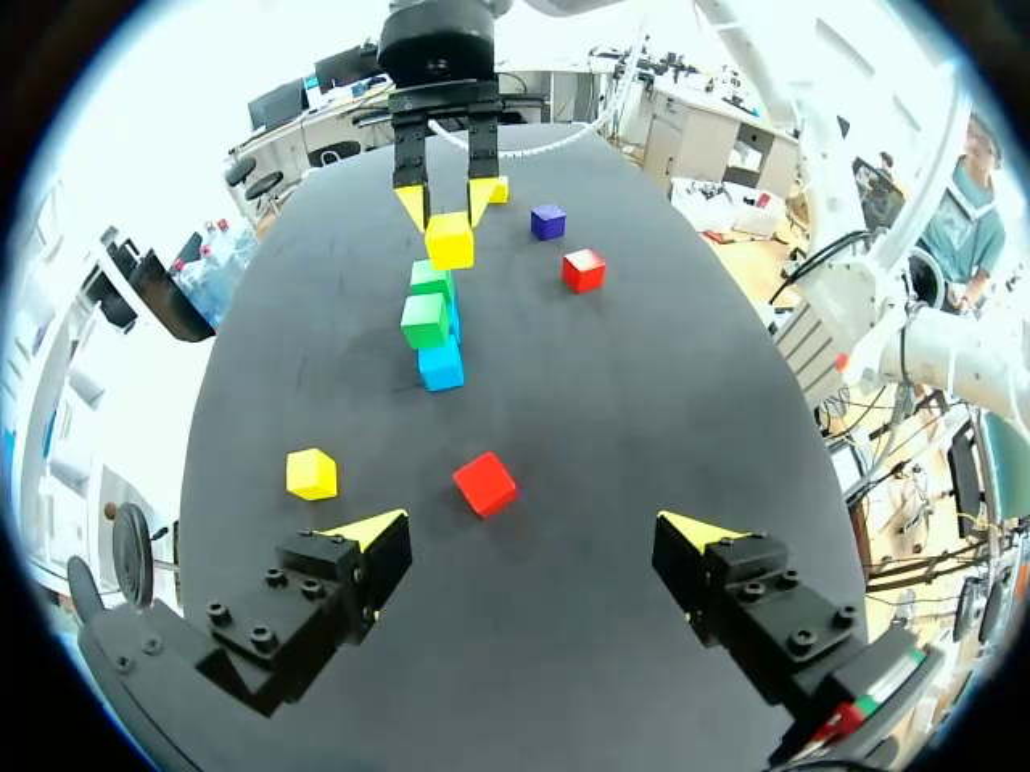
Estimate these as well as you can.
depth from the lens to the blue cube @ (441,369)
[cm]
Approximately 24.8 centimeters.
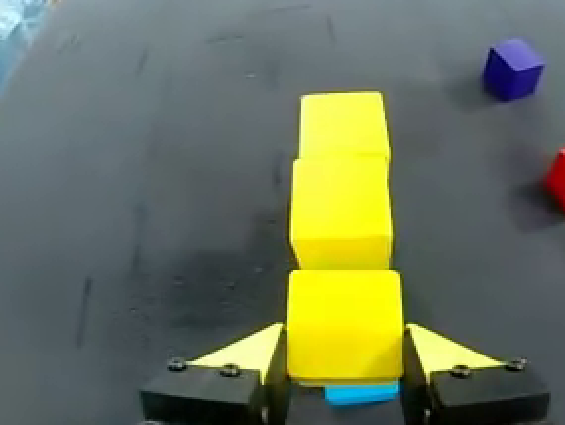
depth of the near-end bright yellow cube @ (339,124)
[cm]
Approximately 14.7 centimeters.
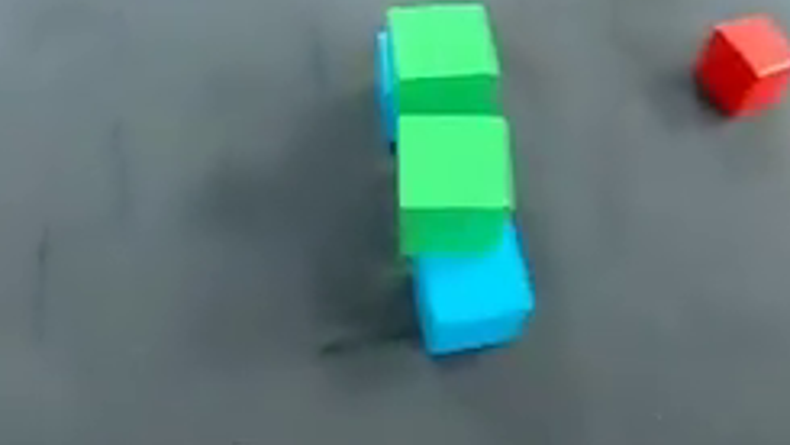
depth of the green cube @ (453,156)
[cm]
Approximately 18.0 centimeters.
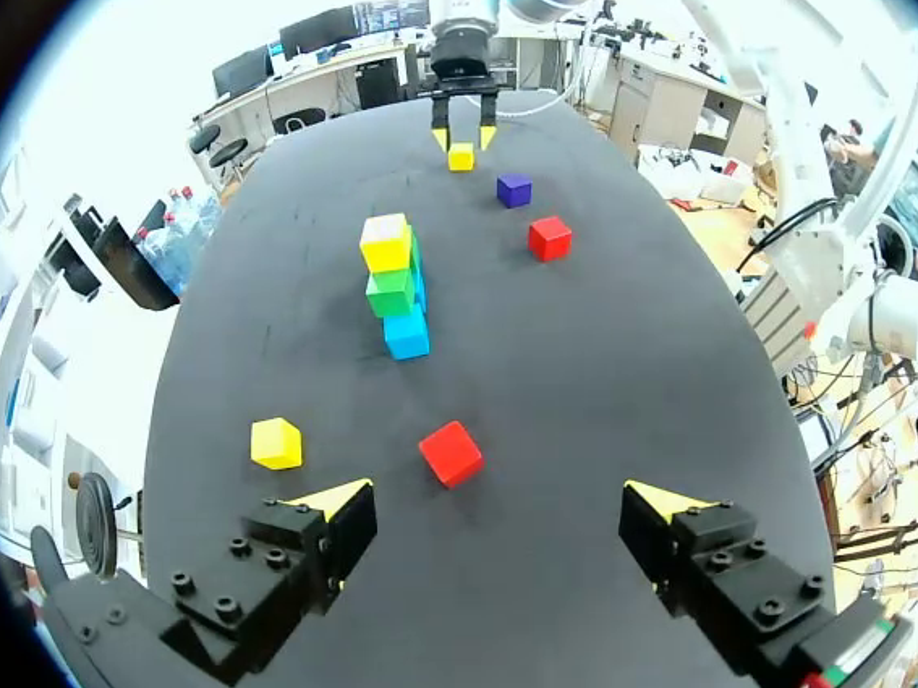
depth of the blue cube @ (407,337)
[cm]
Approximately 24.8 centimeters.
